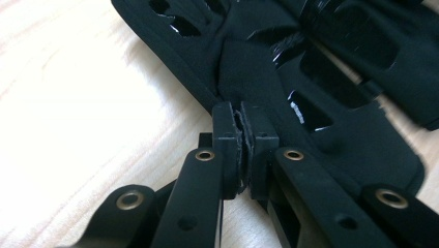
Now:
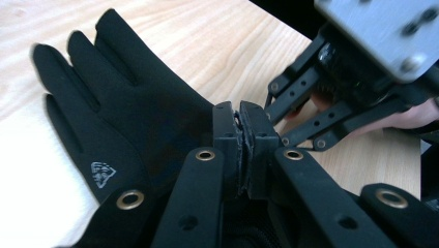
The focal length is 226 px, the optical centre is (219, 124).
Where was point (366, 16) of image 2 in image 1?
out of view
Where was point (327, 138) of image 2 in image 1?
moved
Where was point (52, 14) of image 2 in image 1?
out of view
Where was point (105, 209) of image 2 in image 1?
on the gripper
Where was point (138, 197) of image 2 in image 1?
on the gripper
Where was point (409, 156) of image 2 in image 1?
out of view
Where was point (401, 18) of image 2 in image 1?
out of view
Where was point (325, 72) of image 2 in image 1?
moved
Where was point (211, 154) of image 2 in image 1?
on the gripper
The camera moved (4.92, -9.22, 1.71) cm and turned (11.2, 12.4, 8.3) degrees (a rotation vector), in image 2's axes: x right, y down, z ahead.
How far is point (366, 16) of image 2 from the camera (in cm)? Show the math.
In image 1: out of view, so can't triangulate
Depth: about 9.6 cm
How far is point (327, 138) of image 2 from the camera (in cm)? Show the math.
In image 1: it moved, so can't triangulate
Depth: about 14.3 cm
